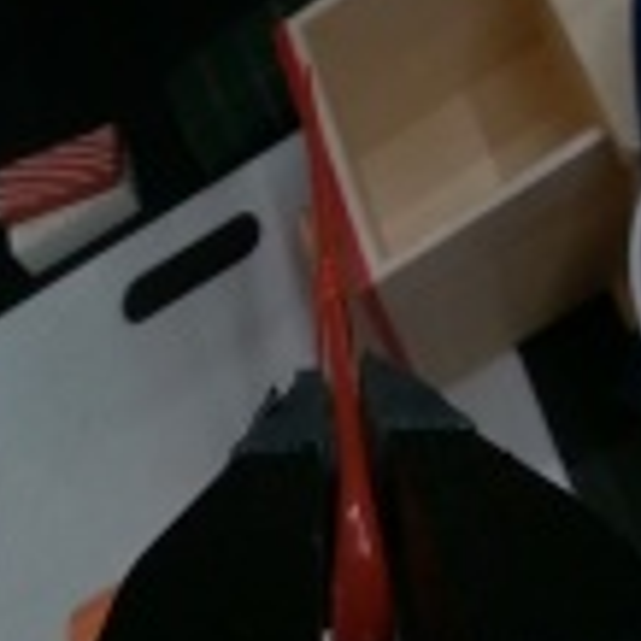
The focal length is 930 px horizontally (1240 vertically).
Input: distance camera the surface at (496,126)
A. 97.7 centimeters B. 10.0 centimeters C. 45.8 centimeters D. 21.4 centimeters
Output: C. 45.8 centimeters
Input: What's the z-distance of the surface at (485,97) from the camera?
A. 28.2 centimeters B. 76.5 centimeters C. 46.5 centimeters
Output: C. 46.5 centimeters
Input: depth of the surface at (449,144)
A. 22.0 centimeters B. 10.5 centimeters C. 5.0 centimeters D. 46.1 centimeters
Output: D. 46.1 centimeters
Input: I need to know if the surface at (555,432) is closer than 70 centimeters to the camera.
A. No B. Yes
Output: B. Yes
